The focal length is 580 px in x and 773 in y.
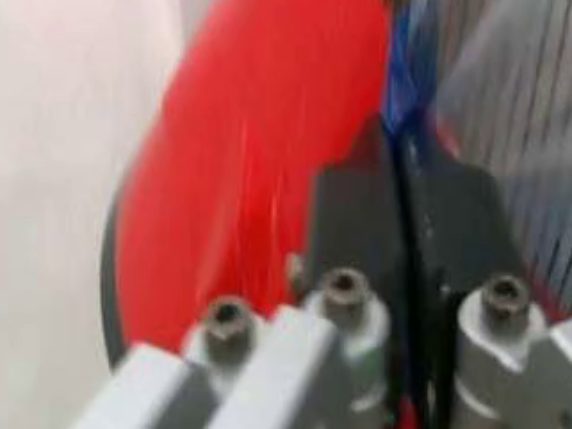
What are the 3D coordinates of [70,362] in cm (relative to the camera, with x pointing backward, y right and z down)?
(-43.4, -15.0, 7.8)

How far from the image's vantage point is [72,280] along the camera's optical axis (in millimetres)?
417

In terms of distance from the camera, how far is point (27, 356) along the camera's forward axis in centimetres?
41.8

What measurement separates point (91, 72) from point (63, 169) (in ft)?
0.17

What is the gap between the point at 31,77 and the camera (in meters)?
0.37

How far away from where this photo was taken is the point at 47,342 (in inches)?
16.57

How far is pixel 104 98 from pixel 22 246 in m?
0.09

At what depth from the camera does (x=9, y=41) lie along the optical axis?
1.168 ft

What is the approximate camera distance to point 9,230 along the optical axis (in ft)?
1.27

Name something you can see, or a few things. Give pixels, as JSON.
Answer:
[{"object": "trash bin", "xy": [261, 129]}]

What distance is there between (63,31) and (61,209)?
88mm

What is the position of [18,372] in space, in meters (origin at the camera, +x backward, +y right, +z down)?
(-0.418, -0.179, 0.079)

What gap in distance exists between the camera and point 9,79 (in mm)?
362

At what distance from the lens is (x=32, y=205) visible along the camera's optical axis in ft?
1.28

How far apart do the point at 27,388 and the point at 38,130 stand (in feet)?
0.46
